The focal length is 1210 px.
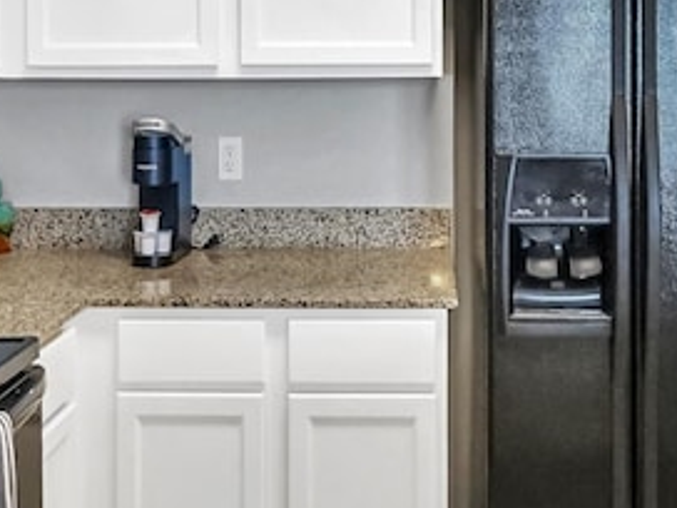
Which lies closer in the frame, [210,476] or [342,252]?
[210,476]

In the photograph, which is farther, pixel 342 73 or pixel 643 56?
pixel 342 73

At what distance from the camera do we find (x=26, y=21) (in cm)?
274

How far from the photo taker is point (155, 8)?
271 centimetres

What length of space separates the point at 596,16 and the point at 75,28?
1178mm

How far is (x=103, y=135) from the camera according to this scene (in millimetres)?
3102

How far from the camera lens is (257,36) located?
2699 mm

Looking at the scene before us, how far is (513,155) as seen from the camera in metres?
2.35

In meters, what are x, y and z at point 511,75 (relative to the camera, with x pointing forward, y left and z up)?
(2.32, -0.34, 0.35)

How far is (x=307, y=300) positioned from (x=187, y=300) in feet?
0.79

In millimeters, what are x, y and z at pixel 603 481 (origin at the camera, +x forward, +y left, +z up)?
(2409, -520, -443)

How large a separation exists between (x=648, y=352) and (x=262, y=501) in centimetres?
83

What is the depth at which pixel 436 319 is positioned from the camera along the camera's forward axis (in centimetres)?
247

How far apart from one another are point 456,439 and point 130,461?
30.6 inches

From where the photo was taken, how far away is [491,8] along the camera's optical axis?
2318mm

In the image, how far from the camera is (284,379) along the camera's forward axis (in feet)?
8.18

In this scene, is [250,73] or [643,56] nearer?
[643,56]

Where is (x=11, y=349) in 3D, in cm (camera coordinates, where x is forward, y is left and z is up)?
(208, 54, -16)

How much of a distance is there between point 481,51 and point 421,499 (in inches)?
35.7

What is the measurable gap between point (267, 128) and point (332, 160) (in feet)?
0.60

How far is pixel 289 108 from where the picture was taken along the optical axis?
3.06 meters
